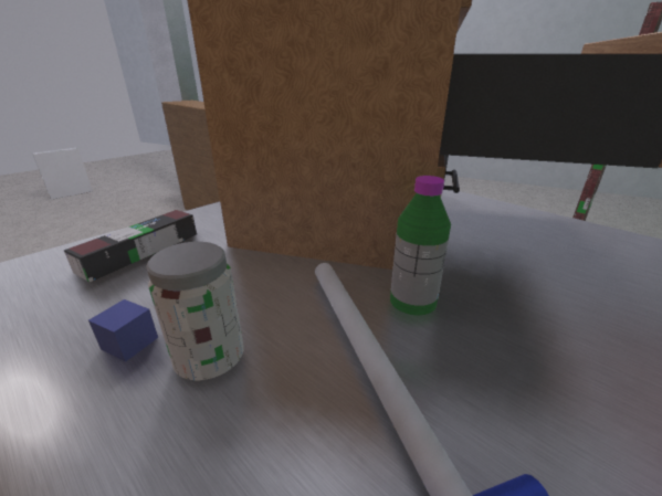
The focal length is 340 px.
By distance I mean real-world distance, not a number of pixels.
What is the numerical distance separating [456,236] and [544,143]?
0.766ft

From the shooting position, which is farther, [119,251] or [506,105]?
[119,251]

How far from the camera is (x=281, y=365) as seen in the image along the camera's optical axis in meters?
0.348

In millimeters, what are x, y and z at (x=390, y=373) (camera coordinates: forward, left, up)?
(305, -54, -113)

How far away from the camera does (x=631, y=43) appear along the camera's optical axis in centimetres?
47.3

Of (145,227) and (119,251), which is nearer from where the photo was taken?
(119,251)

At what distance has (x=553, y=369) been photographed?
0.340 meters

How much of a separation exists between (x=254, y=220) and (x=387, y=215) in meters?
0.207

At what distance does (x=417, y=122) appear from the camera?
41.1 cm

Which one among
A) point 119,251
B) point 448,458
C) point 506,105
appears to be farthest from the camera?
point 119,251

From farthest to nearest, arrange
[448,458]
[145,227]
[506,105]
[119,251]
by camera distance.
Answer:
[145,227] > [119,251] > [506,105] > [448,458]

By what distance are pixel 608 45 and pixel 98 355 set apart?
82.7 centimetres

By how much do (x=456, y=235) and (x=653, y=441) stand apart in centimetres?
38.7

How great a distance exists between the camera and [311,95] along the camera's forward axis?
431 mm

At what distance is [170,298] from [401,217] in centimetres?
24.8

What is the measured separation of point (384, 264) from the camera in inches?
20.13

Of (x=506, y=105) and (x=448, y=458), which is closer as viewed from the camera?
(x=448, y=458)

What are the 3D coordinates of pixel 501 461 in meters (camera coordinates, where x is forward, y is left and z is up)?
(0.261, -0.132, -0.165)

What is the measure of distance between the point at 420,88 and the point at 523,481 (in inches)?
14.94

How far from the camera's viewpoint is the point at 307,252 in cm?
53.9

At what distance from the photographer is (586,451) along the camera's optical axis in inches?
10.51

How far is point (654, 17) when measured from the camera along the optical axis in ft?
4.515

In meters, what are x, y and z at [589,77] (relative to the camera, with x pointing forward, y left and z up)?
(0.365, -0.278, 0.183)
